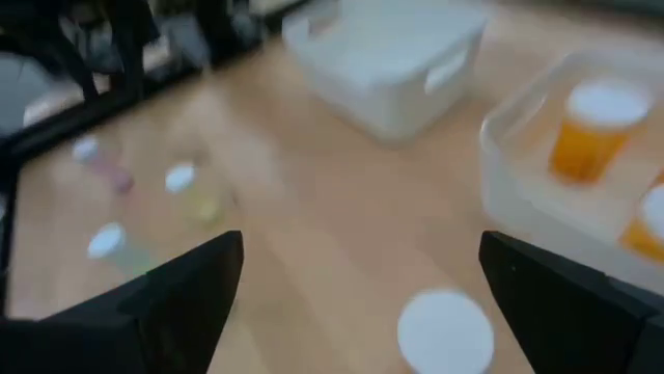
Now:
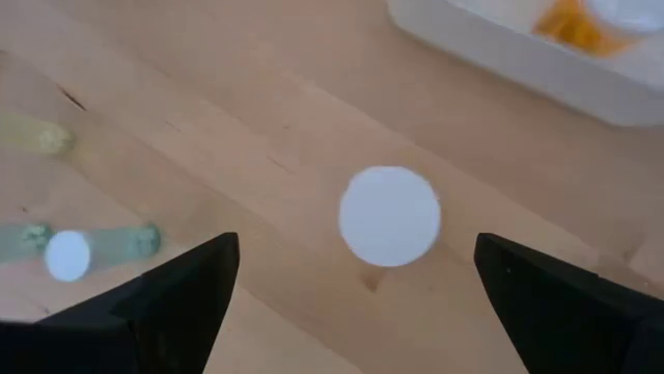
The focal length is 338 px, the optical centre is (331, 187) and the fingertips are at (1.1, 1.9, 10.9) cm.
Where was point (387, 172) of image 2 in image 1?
[445, 297]
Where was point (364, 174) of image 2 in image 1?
[425, 297]
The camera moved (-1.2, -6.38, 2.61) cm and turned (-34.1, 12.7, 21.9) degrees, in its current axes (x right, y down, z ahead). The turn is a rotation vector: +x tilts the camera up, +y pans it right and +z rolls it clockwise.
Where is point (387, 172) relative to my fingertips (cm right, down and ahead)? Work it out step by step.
Match in image 1: (445, 297)
Lens distortion: small
Without the rotation = (445, 297) rotated by (34.1, -12.7, -21.9) degrees = (360, 58)
Parallax in y = 58 - 172 = -114 px
Pixels from centre = 58 - 187 = -129 px
Depth = (focal length * move down - pixels from centre * move ahead) / parallax = (338 * (-6.38) - (-129) * 2.61) / (-114) = (-2156.44 - (-336.69)) / (-114) = -1819.75 / (-114) = 16.0 cm
Right of the camera = (x - centre x) * depth / focal length = (387 - 331) * 16.0 / 338 = 2.7 cm
Down from the camera = (y - centre y) * depth / focal length = (172 - 187) * 16.0 / 338 = -0.7 cm
Offset = (right, down, depth) - fingertips = (2.7, -0.7, 16.0) - (1.1, 1.9, 10.9) = (1.6, -2.6, 5.1) cm
Is that point where the fingertips would close? no
